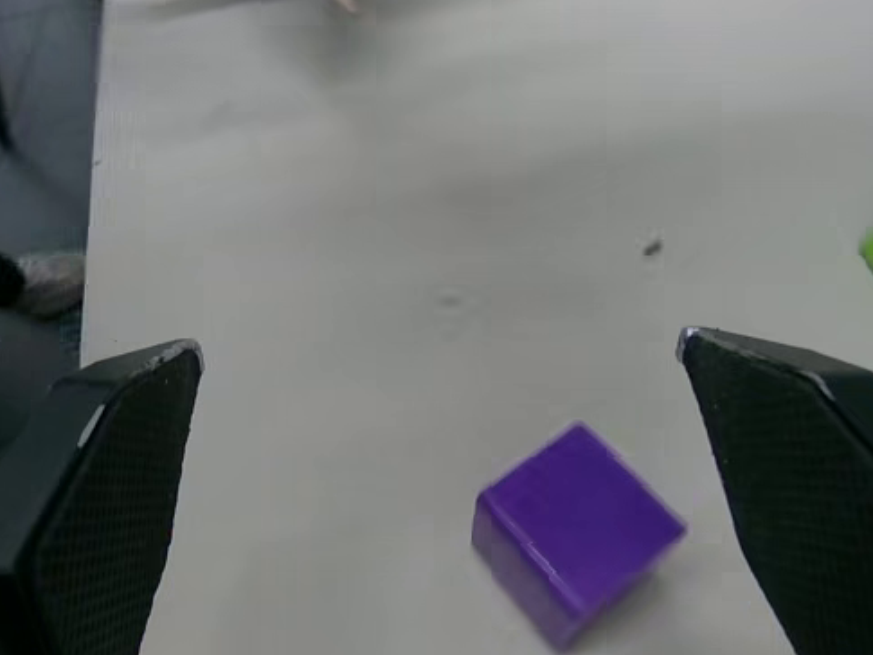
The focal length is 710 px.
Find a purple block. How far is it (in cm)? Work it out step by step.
Pixel: (569, 528)
Endpoints: (512, 470), (624, 592)
Size in the image = sqrt((624 - 512)^2 + (592 - 470)^2) = 166 px
True size: about 2.9 cm
Depth = focal length * true size / size in the image = 710 * 2.9 / 166 = 12.4 cm
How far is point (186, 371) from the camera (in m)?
0.100
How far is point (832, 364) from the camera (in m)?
0.079
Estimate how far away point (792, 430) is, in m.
0.077
